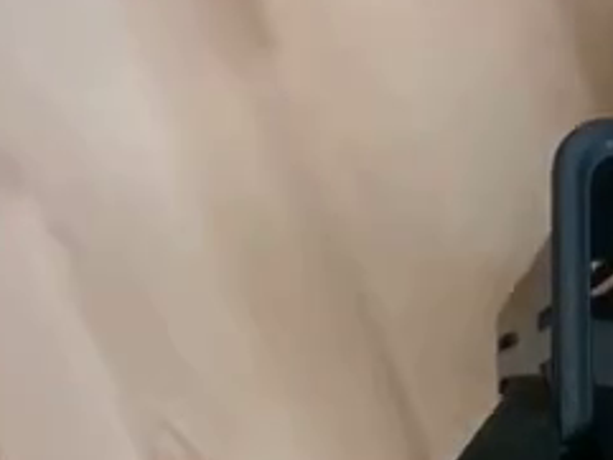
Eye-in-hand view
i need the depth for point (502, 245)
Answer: approx. 31.5 cm
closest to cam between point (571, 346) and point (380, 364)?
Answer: point (571, 346)
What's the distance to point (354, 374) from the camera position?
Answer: approx. 30.9 cm
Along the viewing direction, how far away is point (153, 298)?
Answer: approx. 30.2 cm
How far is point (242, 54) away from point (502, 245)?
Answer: approx. 11.8 cm
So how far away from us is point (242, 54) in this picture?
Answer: approx. 30.5 cm
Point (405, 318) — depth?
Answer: approx. 31.1 cm
